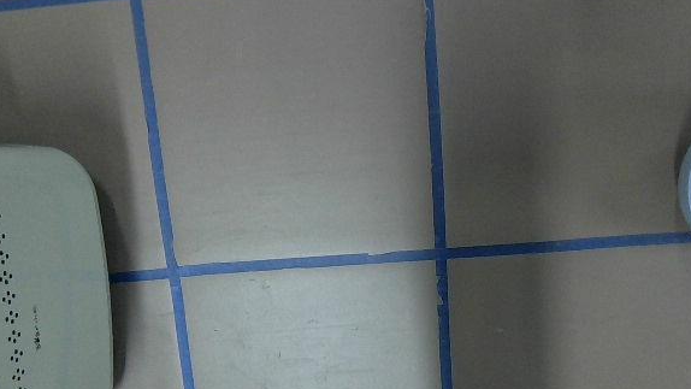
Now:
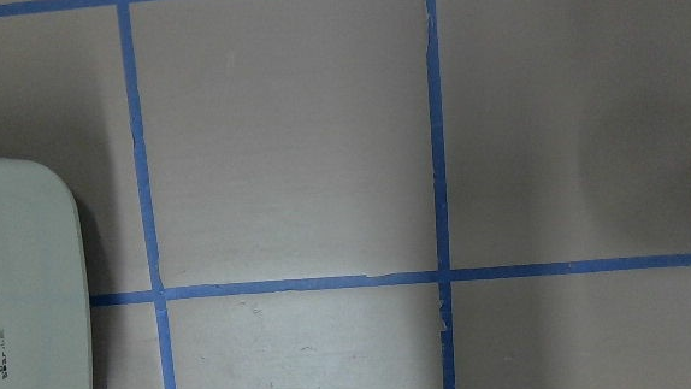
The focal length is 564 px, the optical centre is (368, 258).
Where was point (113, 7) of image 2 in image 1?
[126, 0]
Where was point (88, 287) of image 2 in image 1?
[107, 265]
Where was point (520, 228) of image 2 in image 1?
[512, 209]
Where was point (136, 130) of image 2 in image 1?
[150, 117]
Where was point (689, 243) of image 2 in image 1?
[668, 223]
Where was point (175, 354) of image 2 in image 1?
[189, 327]
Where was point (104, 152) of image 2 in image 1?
[120, 138]
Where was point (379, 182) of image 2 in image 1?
[380, 166]
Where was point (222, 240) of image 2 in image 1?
[232, 221]
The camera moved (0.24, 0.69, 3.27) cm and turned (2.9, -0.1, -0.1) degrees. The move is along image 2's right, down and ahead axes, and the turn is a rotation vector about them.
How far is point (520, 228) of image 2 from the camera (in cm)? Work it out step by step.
Match in image 1: (512, 209)
Lens distortion: small
Corrected for the turn = (512, 209) rotated by (-2.9, 0.1, 0.1) degrees = (513, 238)
Shift in y = 238 - 228 = 10 px
Pixels from centre = 238 - 258 = -20 px
Depth = (focal length * move down - pixels from centre * move ahead) / shift = (564 * 0.69 - (-20) * 3.27) / 10 = (389.16 - (-65.4)) / 10 = 454.56 / 10 = 45.5 cm
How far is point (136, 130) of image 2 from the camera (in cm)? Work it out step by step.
Match in image 1: (150, 117)
Lens distortion: small
Corrected for the turn = (150, 117) rotated by (-2.9, 0.1, 0.1) degrees = (154, 147)
Shift in x = 154 - 136 = 18 px
Pixels from centre = 154 - 368 = -214 px
Depth = (focal length * move right - pixels from centre * move ahead) / shift = (564 * 0.24 - (-214) * 3.27) / 18 = (135.36 - (-699.78)) / 18 = 835.14 / 18 = 46.4 cm
